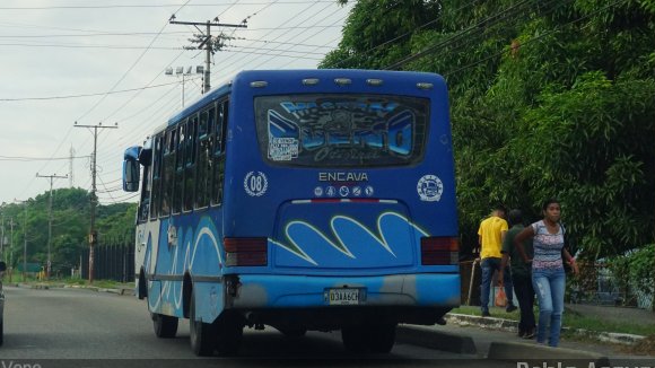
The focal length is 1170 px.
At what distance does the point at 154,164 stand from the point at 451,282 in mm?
7027

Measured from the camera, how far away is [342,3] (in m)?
41.7

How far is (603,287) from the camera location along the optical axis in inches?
830

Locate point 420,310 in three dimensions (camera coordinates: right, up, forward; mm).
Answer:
(1037, -1415, 13065)

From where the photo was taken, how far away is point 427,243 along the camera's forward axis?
12.9 meters

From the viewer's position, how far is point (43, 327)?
1987 cm

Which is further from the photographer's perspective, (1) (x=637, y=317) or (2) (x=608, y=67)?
(2) (x=608, y=67)

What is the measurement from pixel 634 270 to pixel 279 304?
9706 millimetres

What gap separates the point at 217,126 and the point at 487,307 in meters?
7.42

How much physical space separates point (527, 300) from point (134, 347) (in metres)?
5.37

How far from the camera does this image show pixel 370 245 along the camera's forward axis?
502 inches

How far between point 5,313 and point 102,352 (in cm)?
1127

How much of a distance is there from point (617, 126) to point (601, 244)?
2.53 m

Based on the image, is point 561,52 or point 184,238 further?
point 561,52

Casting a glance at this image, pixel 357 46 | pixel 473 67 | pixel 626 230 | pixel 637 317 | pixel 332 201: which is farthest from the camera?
pixel 357 46

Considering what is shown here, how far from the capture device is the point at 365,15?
133 ft

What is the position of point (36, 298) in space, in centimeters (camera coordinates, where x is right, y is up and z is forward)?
(-921, -363, 3714)

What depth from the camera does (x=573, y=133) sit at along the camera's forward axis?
23.1 m

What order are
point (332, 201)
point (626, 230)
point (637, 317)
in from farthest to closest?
point (626, 230) > point (637, 317) > point (332, 201)

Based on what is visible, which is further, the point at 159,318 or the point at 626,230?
the point at 626,230

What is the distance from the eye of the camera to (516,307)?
2116 cm

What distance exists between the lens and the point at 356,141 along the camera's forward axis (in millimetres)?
12969

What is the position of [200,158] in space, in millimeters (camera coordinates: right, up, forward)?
(-1575, 315, 14544)
